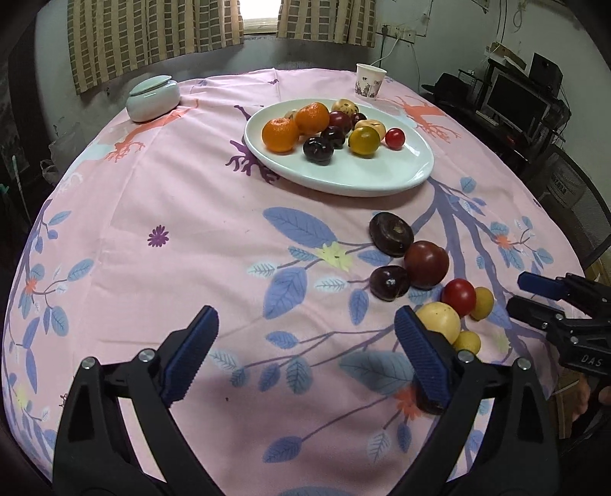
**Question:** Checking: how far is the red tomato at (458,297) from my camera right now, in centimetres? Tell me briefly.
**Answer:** The red tomato at (458,297) sits about 15.5 centimeters away.

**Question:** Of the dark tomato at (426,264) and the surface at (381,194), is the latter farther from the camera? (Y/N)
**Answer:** Y

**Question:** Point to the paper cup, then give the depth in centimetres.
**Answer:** (369,81), 42.7 centimeters

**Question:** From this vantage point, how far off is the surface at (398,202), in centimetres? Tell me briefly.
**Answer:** Maybe 25.0 centimeters.

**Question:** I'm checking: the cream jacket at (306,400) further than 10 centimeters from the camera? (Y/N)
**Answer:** I don't see a cream jacket.

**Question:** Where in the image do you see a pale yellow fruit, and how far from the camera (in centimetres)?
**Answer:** (439,322), 13.5 centimeters

